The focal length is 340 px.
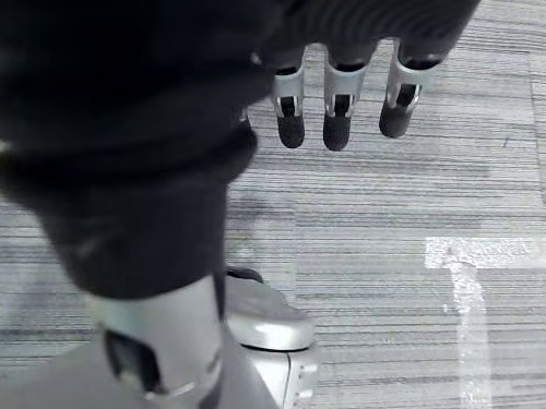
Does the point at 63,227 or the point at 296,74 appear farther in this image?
the point at 296,74

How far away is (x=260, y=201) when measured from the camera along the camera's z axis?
0.563 m

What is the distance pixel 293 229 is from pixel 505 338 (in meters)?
0.374

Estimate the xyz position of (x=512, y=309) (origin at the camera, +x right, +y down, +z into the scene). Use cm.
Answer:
(38.3, 16.8, 54.0)

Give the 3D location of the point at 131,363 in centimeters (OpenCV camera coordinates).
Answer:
(-3.6, 4.1, 8.9)

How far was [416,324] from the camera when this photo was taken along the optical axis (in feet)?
1.751

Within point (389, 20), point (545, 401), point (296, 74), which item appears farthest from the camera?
point (545, 401)

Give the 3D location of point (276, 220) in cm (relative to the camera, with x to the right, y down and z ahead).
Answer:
(0.7, 2.7, 55.7)

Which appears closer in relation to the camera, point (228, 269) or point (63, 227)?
point (63, 227)

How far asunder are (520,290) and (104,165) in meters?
0.669

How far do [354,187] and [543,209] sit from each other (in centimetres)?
32.3

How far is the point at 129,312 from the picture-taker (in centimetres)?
6.3

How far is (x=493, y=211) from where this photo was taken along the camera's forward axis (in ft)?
1.868

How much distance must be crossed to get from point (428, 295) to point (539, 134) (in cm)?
35.2

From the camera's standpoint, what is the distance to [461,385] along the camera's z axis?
51.9 centimetres

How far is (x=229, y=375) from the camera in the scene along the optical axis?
0.123 m

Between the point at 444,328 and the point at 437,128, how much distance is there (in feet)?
1.098

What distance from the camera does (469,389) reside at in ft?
1.701

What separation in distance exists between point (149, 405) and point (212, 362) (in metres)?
0.023

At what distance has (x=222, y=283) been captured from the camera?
8.5 cm

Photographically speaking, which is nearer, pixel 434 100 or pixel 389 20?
pixel 389 20

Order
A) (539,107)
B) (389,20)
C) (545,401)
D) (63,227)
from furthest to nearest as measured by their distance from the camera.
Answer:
(539,107) → (545,401) → (389,20) → (63,227)

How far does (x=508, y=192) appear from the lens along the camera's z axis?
57.6 cm
